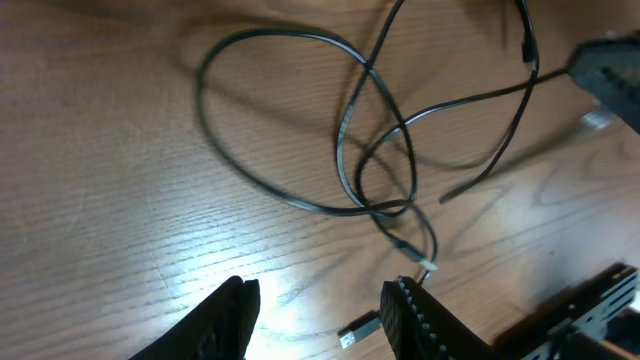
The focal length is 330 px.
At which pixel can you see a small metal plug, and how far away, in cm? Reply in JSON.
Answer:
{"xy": [359, 330], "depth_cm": 28.8}

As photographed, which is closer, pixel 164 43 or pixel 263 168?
pixel 164 43

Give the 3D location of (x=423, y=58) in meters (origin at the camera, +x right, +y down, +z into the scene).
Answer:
(0.082, -0.099, 0.262)

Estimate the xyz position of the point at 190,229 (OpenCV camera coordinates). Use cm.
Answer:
(-8.6, 3.2, 21.1)

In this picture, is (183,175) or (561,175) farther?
(561,175)

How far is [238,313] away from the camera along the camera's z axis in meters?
0.09

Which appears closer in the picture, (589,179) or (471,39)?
(471,39)

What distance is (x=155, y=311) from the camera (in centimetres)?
21.1

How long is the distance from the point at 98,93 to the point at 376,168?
19.2 cm

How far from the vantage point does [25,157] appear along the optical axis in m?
0.17

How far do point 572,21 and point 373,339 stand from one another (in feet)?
1.24

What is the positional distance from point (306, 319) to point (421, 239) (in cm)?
12.6

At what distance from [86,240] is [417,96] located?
25.2cm

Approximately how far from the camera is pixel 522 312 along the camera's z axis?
0.41m

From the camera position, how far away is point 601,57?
174 millimetres

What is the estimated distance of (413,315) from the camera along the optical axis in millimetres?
78

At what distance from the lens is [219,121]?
20.5 cm

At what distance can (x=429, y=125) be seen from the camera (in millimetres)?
279
